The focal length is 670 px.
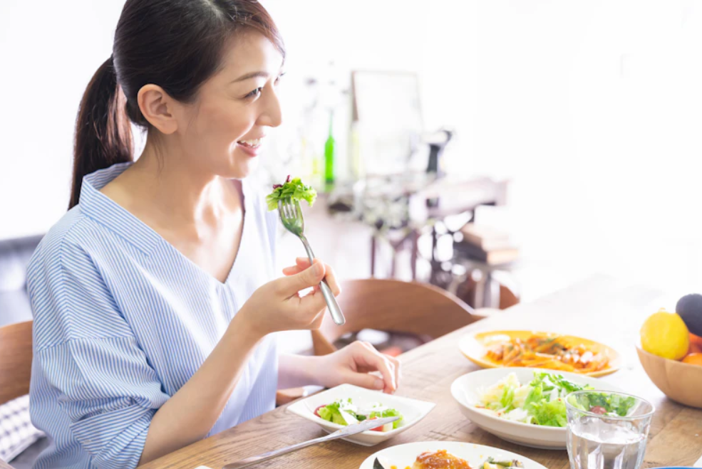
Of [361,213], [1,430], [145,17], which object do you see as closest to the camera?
[145,17]

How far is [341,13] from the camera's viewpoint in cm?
354

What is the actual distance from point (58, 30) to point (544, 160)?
12.4ft

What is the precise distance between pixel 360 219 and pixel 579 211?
2464 millimetres

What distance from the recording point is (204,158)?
1.21 meters

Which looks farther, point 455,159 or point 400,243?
point 455,159

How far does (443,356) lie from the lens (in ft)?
4.56

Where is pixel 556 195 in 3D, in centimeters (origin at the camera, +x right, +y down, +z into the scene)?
(158, -30, 516)

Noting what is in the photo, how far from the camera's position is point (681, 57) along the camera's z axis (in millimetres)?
4727

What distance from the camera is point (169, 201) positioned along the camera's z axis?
4.23 feet

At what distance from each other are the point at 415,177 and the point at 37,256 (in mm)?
2564

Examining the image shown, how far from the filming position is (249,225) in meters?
1.47

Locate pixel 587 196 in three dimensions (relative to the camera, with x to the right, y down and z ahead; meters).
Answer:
(1.80, -0.29, 5.08)

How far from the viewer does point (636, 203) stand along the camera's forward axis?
502 centimetres

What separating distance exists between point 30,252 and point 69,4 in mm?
871

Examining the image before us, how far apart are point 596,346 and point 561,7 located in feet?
13.5

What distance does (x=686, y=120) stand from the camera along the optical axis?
4816 mm

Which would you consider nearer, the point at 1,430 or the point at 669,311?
the point at 669,311

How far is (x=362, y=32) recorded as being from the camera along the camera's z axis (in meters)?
3.72

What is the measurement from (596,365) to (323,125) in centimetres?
241

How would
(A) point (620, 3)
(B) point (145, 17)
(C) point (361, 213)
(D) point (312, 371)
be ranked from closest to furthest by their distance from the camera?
(B) point (145, 17), (D) point (312, 371), (C) point (361, 213), (A) point (620, 3)

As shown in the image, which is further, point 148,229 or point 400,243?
point 400,243

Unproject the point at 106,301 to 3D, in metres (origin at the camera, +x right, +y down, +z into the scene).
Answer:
(-0.40, 0.11, 1.08)
